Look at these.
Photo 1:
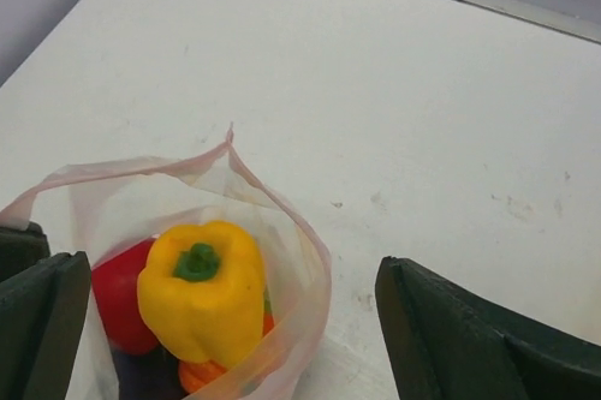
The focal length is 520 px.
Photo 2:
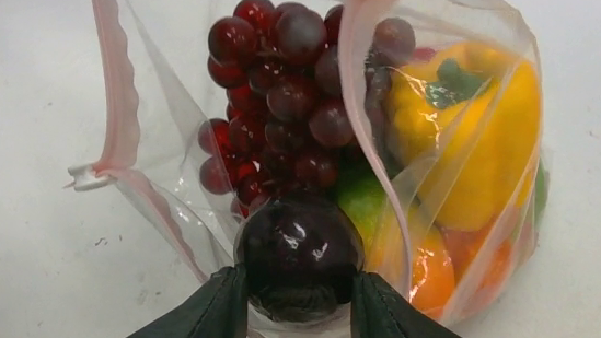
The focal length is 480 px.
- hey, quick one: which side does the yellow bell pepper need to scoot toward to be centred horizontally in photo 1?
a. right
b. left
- a
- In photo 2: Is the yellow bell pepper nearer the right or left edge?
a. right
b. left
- a
